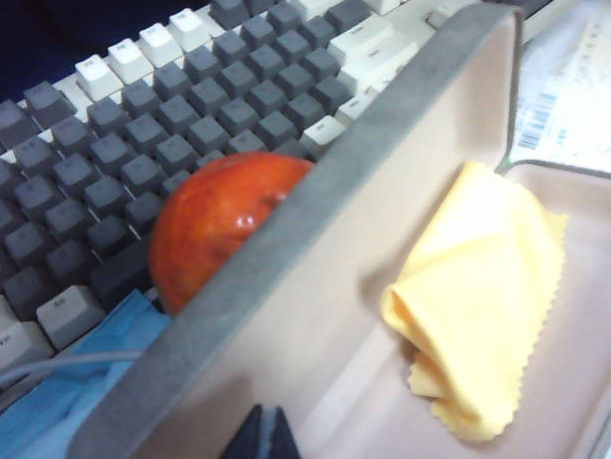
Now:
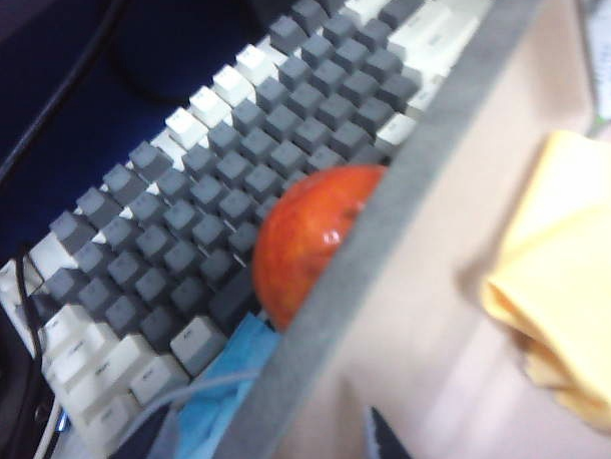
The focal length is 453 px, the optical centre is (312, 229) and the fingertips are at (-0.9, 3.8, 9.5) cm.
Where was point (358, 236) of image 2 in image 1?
[278, 222]
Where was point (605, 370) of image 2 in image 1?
[481, 386]
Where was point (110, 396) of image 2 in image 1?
out of view
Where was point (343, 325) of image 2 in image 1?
[248, 310]
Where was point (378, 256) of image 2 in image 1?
[296, 245]
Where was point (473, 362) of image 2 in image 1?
[359, 365]
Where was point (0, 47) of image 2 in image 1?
out of view
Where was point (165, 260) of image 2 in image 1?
[47, 216]
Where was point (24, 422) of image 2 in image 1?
out of view
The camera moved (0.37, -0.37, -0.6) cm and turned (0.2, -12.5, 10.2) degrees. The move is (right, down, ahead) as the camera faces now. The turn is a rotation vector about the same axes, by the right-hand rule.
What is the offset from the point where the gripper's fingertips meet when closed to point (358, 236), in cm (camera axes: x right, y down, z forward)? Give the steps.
In image 1: (278, 222)
Lens distortion: small
Without the rotation = (278, 222) rotated by (-0.2, 12.5, -10.2) degrees = (376, 221)
Shift in x = 376 - 358 = 18 px
Pixels from centre = 376 - 312 = 64 px
Depth = (focal length * move right - pixels from centre * move ahead) / shift = (453 * 0.37 - 64 * (-0.6)) / 18 = (167.61 - (-38.4)) / 18 = 206.01 / 18 = 11.4 cm
Right of the camera = (x - centre x) * depth / focal length = (358 - 312) * 11.4 / 453 = 1.2 cm
Down from the camera = (y - centre y) * depth / focal length = (236 - 229) * 11.4 / 453 = 0.2 cm
From the fingertips = (right, down, depth) - fingertips = (1.2, 0.2, 11.4) - (-0.9, 3.8, 9.5) = (2.1, -3.6, 1.9) cm
Between the fingers? no
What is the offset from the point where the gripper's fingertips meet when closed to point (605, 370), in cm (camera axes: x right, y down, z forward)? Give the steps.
In image 1: (481, 386)
Lens distortion: small
Without the rotation = (481, 386) rotated by (-0.2, 12.5, -10.2) degrees = (636, 361)
Shift in x = 636 - 605 = 31 px
Pixels from centre = 636 - 312 = 324 px
Depth = (focal length * move right - pixels from centre * move ahead) / shift = (453 * 0.37 - 324 * (-0.6)) / 31 = (167.61 - (-194.4)) / 31 = 362.01 / 31 = 11.7 cm
Right of the camera = (x - centre x) * depth / focal length = (605 - 312) * 11.7 / 453 = 7.6 cm
Down from the camera = (y - centre y) * depth / focal length = (370 - 229) * 11.7 / 453 = 3.6 cm
From the fingertips = (right, down, depth) - fingertips = (7.6, 3.6, 11.7) - (-0.9, 3.8, 9.5) = (8.5, -0.2, 2.2) cm
Between the fingers? no
